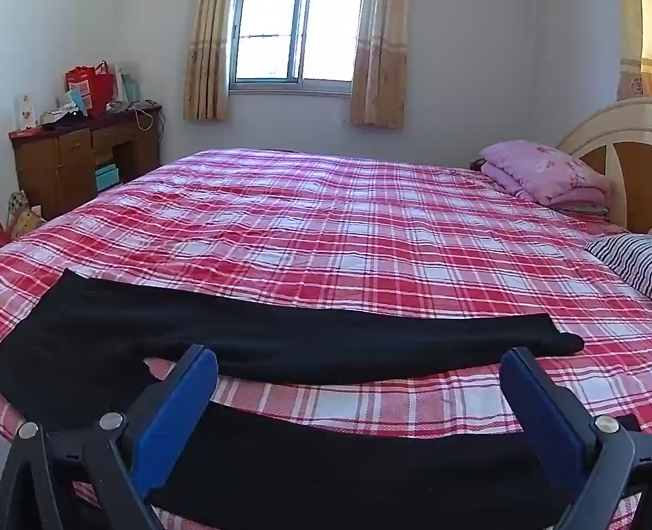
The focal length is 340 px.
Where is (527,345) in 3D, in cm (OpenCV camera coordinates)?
(27.8, 11.8, 41.0)

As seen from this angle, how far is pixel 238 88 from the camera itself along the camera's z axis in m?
2.313

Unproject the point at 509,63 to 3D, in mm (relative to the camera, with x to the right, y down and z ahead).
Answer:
(1293, -1445, 1886)

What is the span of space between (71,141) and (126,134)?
1.937 ft

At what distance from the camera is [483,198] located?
111.7cm

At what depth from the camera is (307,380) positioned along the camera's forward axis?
39.3cm

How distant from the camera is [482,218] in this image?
93.8cm

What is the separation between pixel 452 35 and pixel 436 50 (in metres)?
0.172

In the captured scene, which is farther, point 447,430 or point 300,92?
point 300,92

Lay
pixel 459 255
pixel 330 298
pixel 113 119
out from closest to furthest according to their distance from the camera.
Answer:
pixel 330 298 → pixel 459 255 → pixel 113 119

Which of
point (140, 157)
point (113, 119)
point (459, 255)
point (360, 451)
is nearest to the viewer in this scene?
point (360, 451)

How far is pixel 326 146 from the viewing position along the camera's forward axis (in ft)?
7.904

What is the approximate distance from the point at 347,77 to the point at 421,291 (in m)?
2.177

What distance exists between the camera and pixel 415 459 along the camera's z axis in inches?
11.38

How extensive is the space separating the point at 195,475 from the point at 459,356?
34.3 centimetres

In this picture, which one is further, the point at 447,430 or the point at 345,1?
the point at 345,1

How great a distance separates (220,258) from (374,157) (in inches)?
77.85

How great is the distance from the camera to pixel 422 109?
216.6 centimetres

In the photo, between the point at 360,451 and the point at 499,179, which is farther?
the point at 499,179

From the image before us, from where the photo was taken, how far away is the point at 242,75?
7.673 feet

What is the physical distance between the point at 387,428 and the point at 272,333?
0.207 meters

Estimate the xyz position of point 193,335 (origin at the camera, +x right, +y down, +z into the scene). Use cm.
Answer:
(-18.4, 9.8, 44.2)

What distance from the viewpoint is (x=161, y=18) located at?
2071 mm
